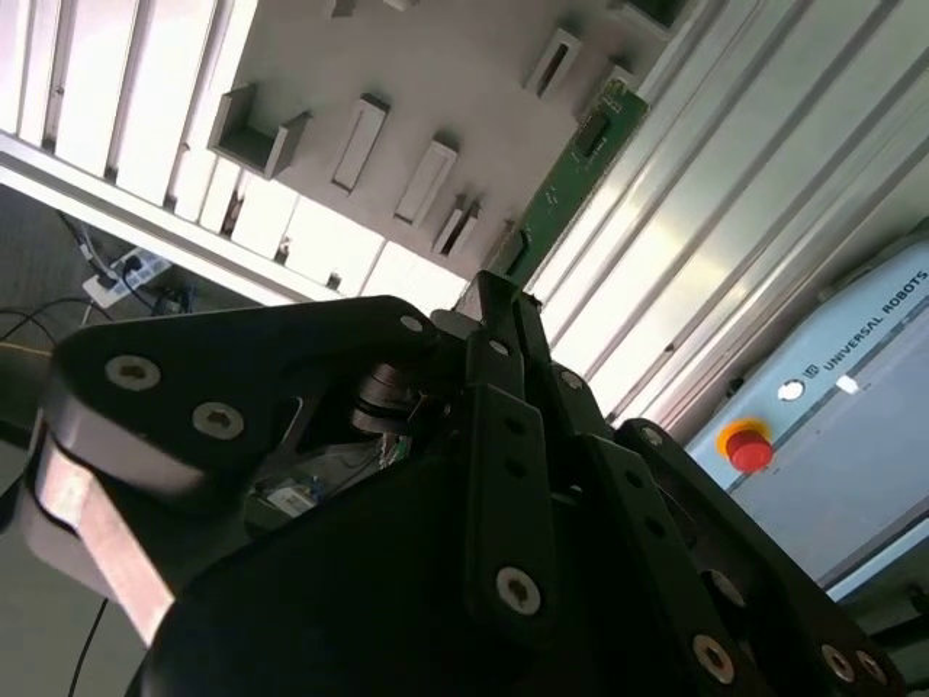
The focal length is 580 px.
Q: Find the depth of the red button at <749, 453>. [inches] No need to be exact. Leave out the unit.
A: 16
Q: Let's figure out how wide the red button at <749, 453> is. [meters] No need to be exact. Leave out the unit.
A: 0.03
